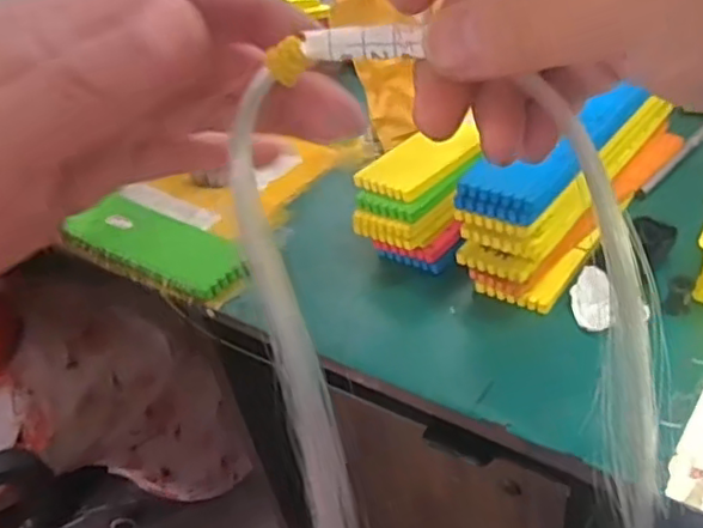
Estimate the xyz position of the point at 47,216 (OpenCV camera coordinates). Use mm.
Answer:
(-81, -12, 220)

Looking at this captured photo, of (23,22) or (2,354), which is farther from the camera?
(2,354)

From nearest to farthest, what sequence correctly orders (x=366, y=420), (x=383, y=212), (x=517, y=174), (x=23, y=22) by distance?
(x=23, y=22)
(x=517, y=174)
(x=383, y=212)
(x=366, y=420)

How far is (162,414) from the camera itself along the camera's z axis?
1181 mm

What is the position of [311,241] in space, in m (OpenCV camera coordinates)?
(-0.040, -0.023, 0.855)

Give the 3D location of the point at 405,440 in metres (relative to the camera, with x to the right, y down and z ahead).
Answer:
(0.061, 0.194, 0.803)

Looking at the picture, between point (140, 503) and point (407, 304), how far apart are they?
94.2cm

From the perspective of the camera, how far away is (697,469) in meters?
0.539

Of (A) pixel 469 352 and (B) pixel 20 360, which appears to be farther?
(B) pixel 20 360

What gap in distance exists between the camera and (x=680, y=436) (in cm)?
56.7

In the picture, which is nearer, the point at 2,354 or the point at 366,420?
the point at 366,420

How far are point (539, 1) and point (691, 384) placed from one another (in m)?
0.518

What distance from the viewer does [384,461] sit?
0.870 meters

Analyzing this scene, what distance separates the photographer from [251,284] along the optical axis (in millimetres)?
805

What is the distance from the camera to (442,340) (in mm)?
706

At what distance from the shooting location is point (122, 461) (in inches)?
44.88

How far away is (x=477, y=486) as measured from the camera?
31.36 inches

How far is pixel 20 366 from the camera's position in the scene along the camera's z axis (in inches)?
41.88

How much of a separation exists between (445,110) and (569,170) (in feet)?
1.574

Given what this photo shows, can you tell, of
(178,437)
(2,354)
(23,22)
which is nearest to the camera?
(23,22)

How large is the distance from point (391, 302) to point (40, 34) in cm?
56.7

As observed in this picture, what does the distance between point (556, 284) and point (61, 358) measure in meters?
0.707

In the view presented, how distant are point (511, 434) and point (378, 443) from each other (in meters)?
0.283
